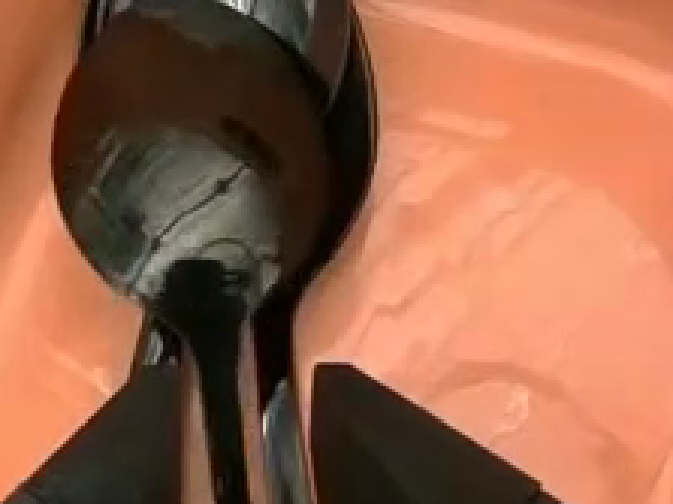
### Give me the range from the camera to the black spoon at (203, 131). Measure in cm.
The black spoon at (203, 131) sits about 12.1 cm away.

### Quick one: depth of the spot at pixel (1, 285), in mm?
Approximately 157 mm.

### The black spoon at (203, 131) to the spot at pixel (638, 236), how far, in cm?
Just about 7.5 cm.

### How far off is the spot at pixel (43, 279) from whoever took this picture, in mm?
159 mm from the camera.

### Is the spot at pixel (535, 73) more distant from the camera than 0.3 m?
No

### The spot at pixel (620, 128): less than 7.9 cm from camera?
No

